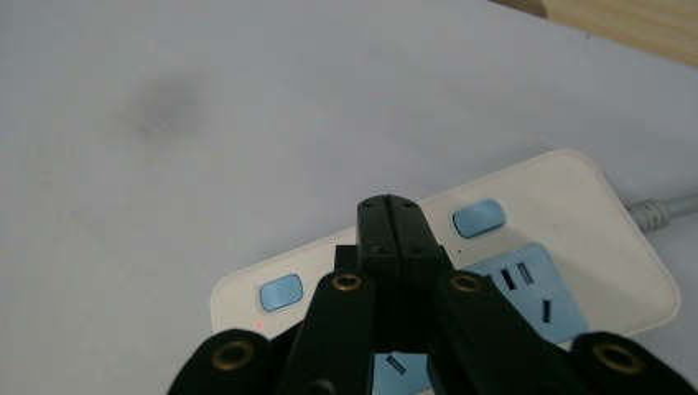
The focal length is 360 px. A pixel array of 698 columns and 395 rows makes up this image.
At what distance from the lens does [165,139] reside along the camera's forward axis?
0.734ft

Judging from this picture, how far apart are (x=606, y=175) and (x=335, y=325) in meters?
0.16

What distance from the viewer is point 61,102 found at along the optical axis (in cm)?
25.7

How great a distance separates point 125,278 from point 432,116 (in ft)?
0.62

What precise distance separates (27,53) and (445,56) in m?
0.33

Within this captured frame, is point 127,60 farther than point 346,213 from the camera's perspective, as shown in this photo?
Yes

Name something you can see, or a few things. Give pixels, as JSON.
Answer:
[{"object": "grey cord", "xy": [662, 211]}]

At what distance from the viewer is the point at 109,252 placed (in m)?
0.20

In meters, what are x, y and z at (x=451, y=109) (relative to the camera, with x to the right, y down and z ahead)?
(0.055, -0.047, 0.189)

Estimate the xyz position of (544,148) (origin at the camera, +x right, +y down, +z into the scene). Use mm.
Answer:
(95, -23, 173)

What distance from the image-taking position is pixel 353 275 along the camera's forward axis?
0.241 feet

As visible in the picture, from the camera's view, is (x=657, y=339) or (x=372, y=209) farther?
(x=657, y=339)

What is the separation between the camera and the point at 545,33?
0.20 metres

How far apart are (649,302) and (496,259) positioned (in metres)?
0.05

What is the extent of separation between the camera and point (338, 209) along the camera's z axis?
182 millimetres

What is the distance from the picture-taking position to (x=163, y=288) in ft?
0.62

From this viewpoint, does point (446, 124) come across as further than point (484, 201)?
Yes

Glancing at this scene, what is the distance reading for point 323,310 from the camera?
0.06m
